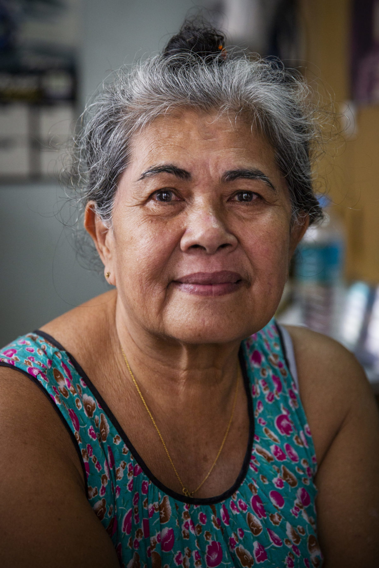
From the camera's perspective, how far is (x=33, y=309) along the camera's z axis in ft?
11.0

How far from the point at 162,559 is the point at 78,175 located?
92 centimetres

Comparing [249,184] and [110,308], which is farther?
[110,308]

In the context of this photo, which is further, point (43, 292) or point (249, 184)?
point (43, 292)

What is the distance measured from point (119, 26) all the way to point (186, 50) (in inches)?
99.6

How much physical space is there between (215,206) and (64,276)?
256cm

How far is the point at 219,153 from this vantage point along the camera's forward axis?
0.95 meters

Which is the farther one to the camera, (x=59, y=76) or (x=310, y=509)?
(x=59, y=76)

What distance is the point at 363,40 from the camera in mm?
2771

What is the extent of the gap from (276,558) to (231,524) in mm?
135

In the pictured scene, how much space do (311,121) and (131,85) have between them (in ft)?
1.44

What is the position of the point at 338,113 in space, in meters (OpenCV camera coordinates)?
(0.37, -0.42, 1.17)

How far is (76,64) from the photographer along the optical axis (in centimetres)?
318

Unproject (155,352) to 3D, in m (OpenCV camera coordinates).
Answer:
(-0.08, 0.15, 1.08)

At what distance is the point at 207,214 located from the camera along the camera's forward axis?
938 mm

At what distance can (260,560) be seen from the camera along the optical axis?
1.02 m

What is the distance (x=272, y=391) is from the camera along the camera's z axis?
122 cm

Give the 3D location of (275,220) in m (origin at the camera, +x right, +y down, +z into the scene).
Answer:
(0.18, -0.14, 1.02)

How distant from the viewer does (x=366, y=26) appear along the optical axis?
9.00 feet

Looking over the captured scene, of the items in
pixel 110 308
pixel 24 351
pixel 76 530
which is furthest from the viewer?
pixel 110 308

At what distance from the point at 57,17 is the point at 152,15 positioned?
0.64m

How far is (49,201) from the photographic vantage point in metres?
3.27

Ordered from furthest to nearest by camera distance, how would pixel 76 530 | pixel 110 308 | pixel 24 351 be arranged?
pixel 110 308
pixel 24 351
pixel 76 530
